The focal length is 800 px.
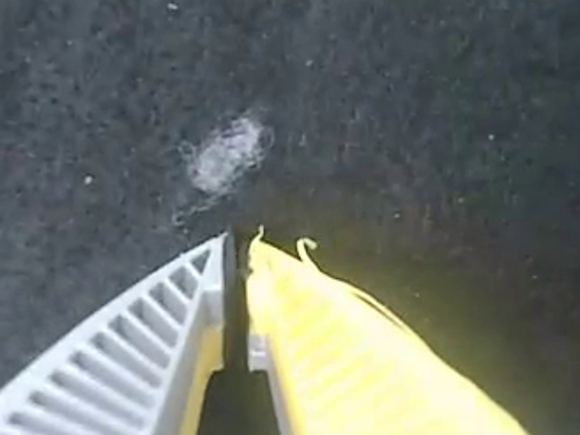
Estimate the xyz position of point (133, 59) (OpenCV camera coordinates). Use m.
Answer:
(-0.023, -0.023, 0.119)

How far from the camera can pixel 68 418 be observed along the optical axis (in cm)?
9.2

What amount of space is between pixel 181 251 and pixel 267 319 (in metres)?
0.018

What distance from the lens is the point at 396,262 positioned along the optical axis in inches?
4.77

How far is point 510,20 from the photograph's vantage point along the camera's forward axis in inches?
4.74

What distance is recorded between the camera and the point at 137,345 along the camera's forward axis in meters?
0.104

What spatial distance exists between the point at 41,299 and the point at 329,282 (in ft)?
0.138

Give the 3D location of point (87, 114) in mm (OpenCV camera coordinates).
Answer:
(-30, -15, 118)

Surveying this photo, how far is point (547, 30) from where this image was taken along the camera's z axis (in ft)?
0.396

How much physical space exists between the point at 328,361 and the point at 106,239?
1.55 inches

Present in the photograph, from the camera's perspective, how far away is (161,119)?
119 mm

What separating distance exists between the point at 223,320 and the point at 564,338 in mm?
52

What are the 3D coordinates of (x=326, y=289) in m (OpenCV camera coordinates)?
(0.005, 0.010, 0.111)

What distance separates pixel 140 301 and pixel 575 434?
0.068 meters

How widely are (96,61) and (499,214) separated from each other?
6.5 cm

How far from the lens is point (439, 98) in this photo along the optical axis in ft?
0.395

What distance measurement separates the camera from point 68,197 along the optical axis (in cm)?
11.9

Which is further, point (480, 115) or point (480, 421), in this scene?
point (480, 115)

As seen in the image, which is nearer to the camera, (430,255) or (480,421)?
(480,421)

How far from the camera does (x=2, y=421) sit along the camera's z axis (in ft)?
0.298
